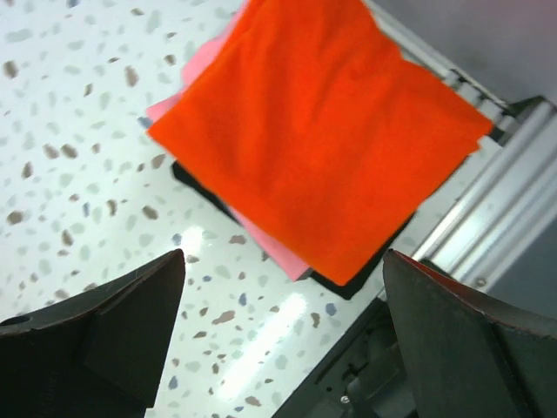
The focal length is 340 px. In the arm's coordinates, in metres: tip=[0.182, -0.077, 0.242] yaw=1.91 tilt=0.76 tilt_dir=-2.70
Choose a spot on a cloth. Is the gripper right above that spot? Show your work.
Cloth: pixel (324, 135)
Going straight down, the gripper lands at: (301, 215)
Offset right in the picture ~ 0.020 m
Offset up in the picture ~ 0.067 m
Picture right, in the arm's axes = (cos(yaw), sin(yaw)) = (cos(1.91), sin(1.91)) = (-0.333, 0.943)
Picture up, in the arm's axes = (-sin(yaw), cos(yaw)) = (-0.943, -0.333)
Move = offset right * picture right + offset up * picture up = 0.020 * (-0.333, 0.943) + 0.067 * (-0.943, -0.333) = (-0.070, -0.003) m
Target = tip + move = (0.182, -0.077) + (-0.070, -0.003) = (0.112, -0.080) m
Distance to move = sqrt((-0.070)**2 + (-0.003)**2) = 0.070 m
Lined up (within 0.02 m)? 0.070 >= 0.02, so no
